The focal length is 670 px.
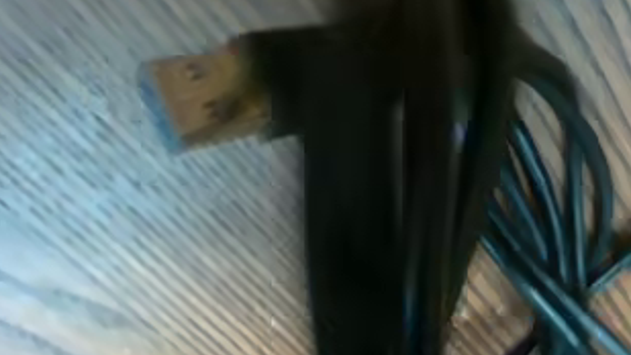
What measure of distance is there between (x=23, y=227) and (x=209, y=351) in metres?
0.058

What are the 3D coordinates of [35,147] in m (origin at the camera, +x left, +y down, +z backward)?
(0.063, -0.007, -0.161)

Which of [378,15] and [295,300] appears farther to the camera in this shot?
[295,300]

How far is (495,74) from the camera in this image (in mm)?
123

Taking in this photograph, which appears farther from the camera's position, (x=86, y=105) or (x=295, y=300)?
(x=295, y=300)

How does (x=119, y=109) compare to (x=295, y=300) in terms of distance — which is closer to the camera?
(x=119, y=109)

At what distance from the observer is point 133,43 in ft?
0.485

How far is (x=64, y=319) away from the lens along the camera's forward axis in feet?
0.608

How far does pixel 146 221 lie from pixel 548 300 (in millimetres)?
103

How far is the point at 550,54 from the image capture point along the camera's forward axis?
0.468 ft

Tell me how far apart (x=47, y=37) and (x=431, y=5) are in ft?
0.270

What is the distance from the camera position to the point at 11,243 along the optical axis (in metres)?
0.174

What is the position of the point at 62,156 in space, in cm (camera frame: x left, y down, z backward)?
(5.7, -0.5, -16.2)

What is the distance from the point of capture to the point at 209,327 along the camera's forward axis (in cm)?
18.5

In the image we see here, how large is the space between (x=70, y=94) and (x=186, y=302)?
6.1 cm

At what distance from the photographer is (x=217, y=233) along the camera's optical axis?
0.558 feet

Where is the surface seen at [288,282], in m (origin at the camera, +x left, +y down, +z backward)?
(0.006, 0.027, -0.176)

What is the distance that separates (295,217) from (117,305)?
0.054m

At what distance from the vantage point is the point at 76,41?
14.8cm

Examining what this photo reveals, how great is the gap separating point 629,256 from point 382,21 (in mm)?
90

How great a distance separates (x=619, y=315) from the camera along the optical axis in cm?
17.7
